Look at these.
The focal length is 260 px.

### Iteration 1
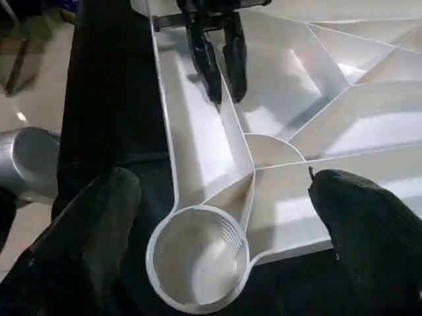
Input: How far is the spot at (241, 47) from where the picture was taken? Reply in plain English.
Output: It's 0.261 meters away.

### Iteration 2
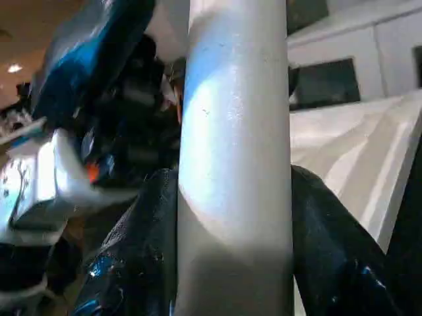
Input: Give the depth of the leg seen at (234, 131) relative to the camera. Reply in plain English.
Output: That's 0.082 meters.

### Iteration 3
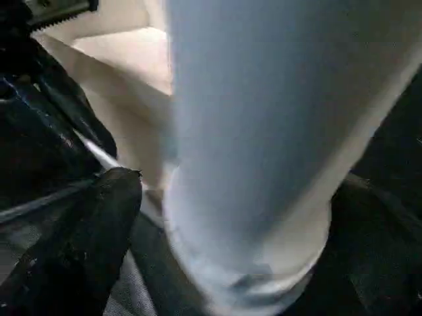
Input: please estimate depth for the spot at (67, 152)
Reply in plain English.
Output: That's 0.184 meters.
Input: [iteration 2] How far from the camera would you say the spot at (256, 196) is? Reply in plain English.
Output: Maybe 0.078 meters.
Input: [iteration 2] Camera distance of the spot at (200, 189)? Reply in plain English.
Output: The camera is 0.081 meters from the spot at (200, 189).
